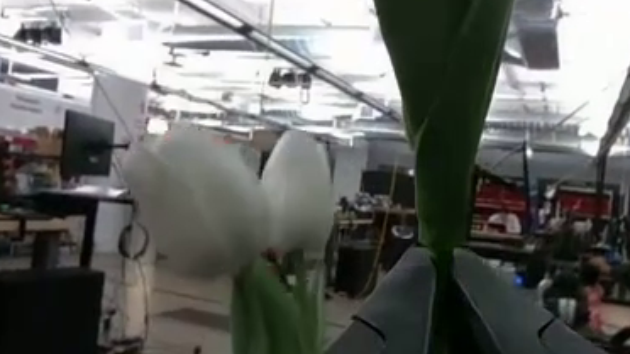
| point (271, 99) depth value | 18.5 feet |
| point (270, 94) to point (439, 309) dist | 18.5 feet |
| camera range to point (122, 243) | 13.9 feet |
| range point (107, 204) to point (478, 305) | 14.2 feet |
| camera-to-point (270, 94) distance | 18.5 feet |
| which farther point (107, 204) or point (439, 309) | point (107, 204) |
